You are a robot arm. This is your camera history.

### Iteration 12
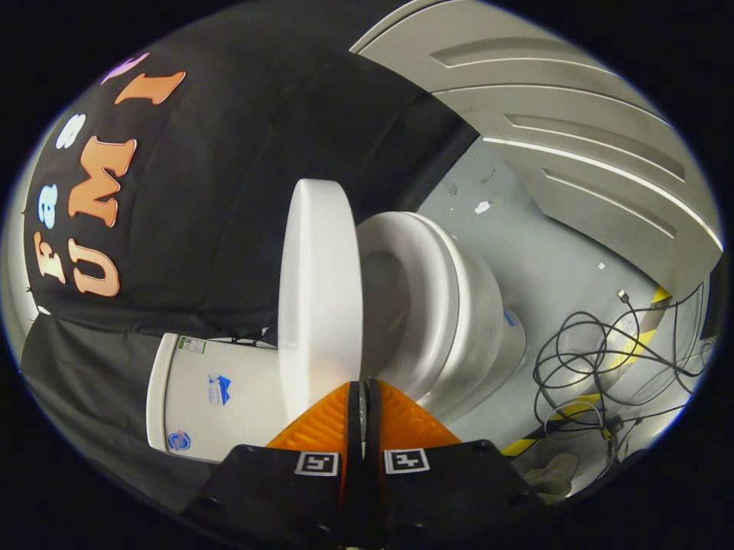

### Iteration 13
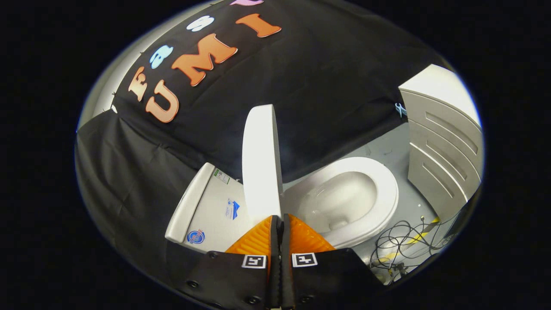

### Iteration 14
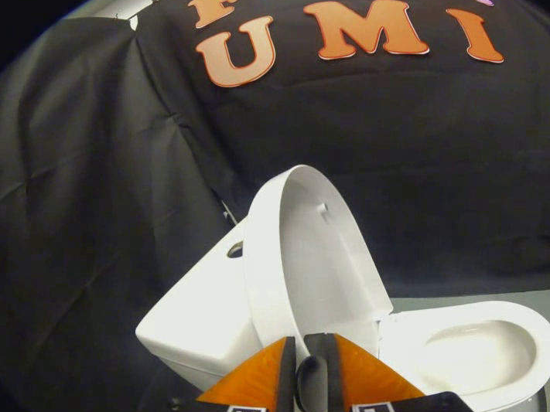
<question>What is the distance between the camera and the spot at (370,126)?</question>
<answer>0.798 m</answer>
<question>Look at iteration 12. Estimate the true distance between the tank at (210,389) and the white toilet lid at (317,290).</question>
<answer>0.481 m</answer>
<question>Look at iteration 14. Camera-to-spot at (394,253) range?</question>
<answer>0.999 m</answer>
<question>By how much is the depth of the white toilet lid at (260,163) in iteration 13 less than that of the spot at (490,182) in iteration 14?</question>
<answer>0.563 m</answer>
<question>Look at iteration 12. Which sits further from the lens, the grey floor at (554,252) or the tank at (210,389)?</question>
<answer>The grey floor</answer>
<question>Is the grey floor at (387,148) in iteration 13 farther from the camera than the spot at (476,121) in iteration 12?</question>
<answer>Yes</answer>
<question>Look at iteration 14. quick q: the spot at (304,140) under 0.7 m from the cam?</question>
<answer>No</answer>
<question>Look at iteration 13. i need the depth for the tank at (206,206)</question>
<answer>0.362 m</answer>
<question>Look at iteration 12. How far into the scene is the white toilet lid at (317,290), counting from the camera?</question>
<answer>0.137 m</answer>
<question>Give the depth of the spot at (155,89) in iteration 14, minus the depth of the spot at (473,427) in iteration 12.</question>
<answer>0.377 m</answer>
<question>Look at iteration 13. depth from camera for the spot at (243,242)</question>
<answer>0.087 m</answer>
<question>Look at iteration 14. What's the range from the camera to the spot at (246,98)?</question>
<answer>0.892 m</answer>
